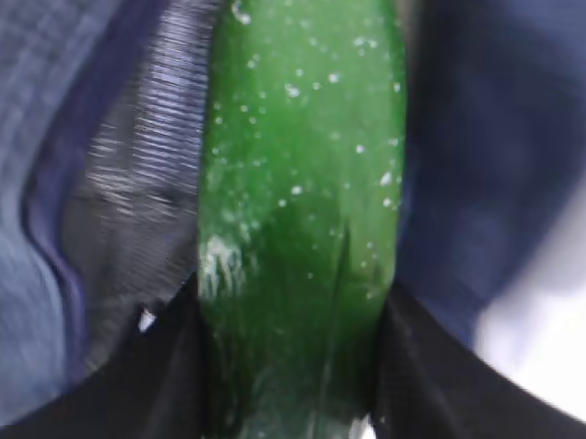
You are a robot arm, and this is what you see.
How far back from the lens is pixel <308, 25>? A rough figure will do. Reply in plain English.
Pixel <308, 25> sits 3 inches from the camera.

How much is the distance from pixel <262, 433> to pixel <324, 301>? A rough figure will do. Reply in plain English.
The straight-line distance between pixel <262, 433> and pixel <324, 301> is 1 inch.

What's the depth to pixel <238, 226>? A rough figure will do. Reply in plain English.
Pixel <238, 226> appears at a camera distance of 3 inches.

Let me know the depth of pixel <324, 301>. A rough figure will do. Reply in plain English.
Measured from the camera, pixel <324, 301> is 3 inches away.

